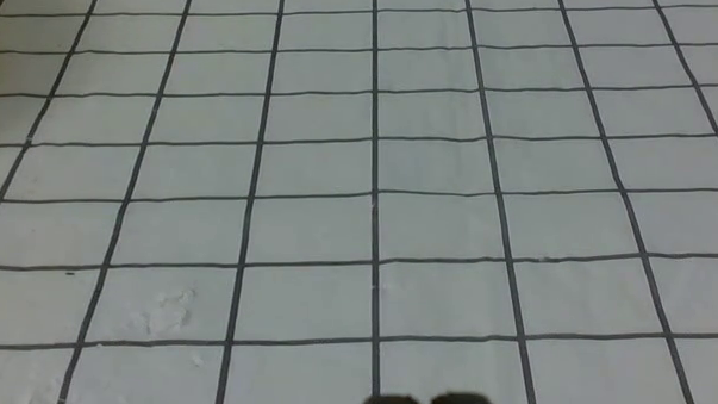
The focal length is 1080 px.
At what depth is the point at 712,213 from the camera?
0.395 m

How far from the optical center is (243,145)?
0.434 metres

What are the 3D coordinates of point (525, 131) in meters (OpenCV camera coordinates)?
(0.068, -0.029, 0.441)

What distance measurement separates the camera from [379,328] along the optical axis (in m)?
0.349

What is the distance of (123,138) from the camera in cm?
43.9

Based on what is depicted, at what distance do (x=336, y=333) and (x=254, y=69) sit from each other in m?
0.173

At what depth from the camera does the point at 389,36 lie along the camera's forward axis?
506 millimetres

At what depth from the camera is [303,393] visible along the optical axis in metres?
0.327

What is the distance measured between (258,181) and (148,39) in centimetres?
12.8

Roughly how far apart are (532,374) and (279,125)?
0.547ft

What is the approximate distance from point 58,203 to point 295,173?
89mm

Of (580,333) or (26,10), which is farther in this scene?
(26,10)

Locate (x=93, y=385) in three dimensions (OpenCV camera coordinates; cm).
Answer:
(-8.1, 5.6, 33.0)

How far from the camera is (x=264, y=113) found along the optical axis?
453mm

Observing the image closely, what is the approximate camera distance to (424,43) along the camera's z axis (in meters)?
0.500

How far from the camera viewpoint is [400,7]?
52.8 centimetres

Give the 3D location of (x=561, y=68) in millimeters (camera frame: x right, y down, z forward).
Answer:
(90, -60, 481)

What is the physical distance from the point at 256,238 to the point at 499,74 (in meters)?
0.151

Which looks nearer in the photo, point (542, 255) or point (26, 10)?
point (542, 255)

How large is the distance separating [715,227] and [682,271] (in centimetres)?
3.1
